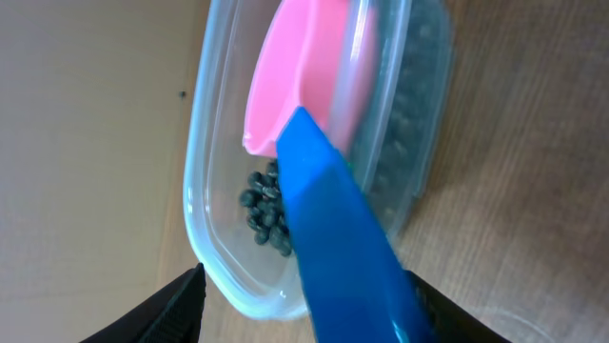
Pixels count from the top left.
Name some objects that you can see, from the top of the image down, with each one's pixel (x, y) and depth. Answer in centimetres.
pink plastic cup: [299, 64], 9.7 cm
clear plastic container: [391, 151], 11.6 cm
black bead: [254, 179], 18.1 cm
black bead: [271, 192], 16.6 cm
black bead: [248, 198], 17.6 cm
black bead: [269, 218], 15.7 cm
black bead: [276, 237], 15.0 cm
black bead: [261, 238], 15.8 cm

